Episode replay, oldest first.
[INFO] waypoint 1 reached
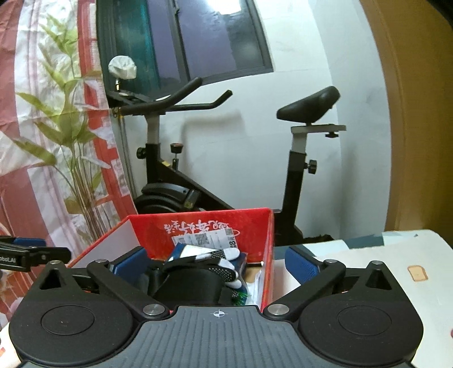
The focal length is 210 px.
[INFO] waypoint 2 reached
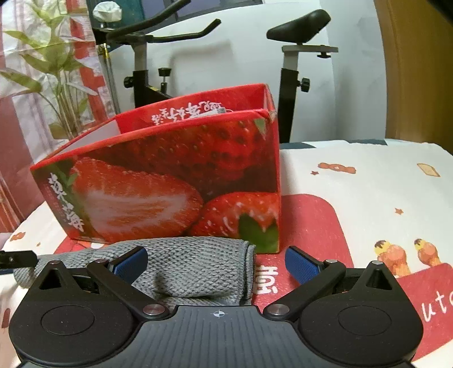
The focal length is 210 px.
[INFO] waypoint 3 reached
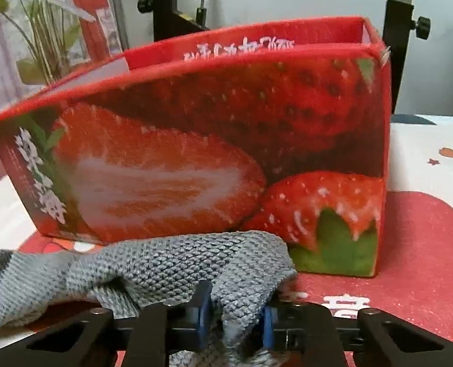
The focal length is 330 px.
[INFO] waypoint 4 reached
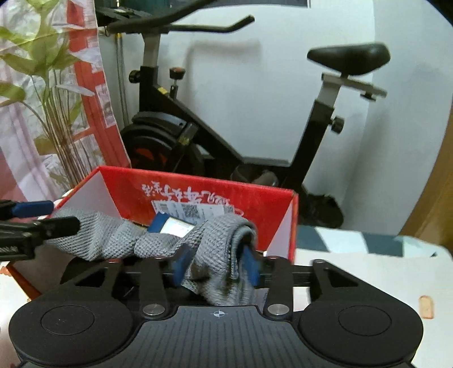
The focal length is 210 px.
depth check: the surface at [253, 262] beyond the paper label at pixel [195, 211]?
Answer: nope
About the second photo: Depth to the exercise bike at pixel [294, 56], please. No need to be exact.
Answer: about 56 cm
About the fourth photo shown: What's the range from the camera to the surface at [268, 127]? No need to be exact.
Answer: about 87 cm
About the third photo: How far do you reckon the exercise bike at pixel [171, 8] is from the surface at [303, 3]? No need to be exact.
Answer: about 40 cm
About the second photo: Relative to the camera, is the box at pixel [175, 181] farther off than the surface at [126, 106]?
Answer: nope
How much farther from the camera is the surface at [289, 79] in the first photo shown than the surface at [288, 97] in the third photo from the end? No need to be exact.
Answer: 18 cm
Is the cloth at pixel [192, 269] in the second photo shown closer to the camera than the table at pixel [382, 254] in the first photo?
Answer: yep
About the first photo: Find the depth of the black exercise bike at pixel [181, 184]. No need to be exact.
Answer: about 87 cm
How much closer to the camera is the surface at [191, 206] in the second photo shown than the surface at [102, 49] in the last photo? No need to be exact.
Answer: 54 cm
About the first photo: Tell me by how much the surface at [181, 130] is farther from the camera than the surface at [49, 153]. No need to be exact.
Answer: about 62 cm
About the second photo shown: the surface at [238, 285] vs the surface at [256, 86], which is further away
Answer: the surface at [256, 86]
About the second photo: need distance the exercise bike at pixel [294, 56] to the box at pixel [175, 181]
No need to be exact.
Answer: about 68 cm
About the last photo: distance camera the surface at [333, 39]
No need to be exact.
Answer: about 54 cm
